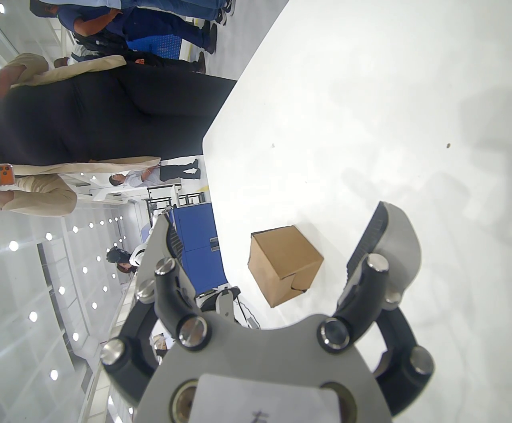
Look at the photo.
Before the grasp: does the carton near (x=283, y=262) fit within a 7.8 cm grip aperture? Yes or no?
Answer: no
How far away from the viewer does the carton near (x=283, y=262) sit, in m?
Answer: 0.264
